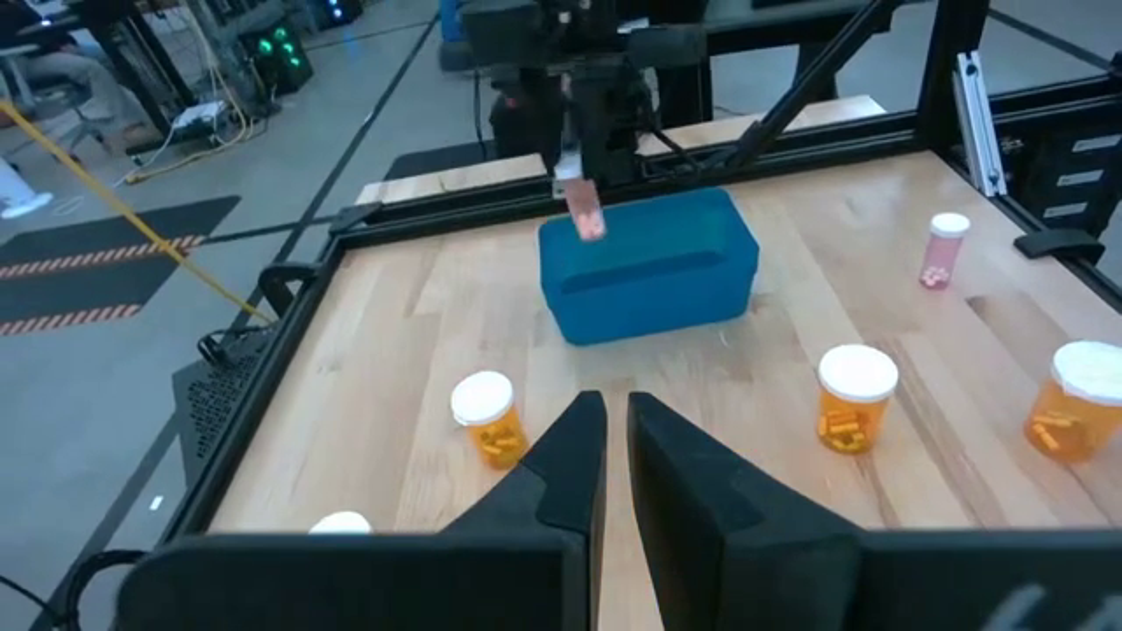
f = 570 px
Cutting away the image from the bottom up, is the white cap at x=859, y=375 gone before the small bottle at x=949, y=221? yes
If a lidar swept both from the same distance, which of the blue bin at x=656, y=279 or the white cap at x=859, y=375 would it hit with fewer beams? the white cap
